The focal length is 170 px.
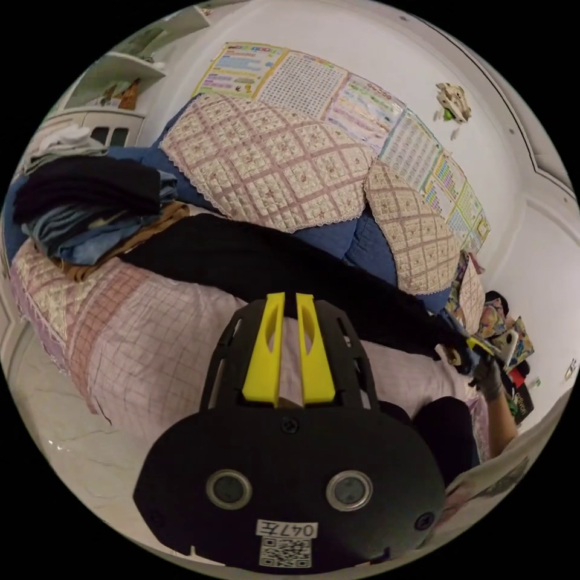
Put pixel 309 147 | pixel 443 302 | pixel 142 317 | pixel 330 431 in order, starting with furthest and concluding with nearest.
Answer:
pixel 443 302
pixel 309 147
pixel 142 317
pixel 330 431

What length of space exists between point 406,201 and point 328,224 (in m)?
0.666

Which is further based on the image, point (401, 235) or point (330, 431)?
point (401, 235)

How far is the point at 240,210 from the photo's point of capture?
2.477 ft

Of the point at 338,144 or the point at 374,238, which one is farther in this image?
the point at 374,238

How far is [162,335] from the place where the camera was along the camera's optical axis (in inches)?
9.59

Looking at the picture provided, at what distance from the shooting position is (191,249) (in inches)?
17.25

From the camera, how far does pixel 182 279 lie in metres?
0.355

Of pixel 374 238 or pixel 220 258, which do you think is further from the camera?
pixel 374 238

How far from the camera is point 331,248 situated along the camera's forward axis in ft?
3.117

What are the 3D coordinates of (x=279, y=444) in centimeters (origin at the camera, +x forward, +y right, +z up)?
(4.2, -0.4, -4.8)

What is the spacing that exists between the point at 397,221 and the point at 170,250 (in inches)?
48.84

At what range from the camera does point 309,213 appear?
2.644ft

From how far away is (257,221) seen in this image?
78.6cm

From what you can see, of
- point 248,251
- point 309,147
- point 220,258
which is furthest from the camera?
point 309,147

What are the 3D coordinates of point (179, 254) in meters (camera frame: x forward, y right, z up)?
(0.405, -0.309, 0.111)

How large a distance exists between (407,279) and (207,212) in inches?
52.72

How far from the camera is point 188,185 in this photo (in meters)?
0.636

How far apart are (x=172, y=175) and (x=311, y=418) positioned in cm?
73.7

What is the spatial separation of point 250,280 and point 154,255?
0.911 ft

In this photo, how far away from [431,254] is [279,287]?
1.315 m

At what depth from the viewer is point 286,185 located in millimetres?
740

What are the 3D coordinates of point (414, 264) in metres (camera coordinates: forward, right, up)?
(1.037, 0.897, 0.220)
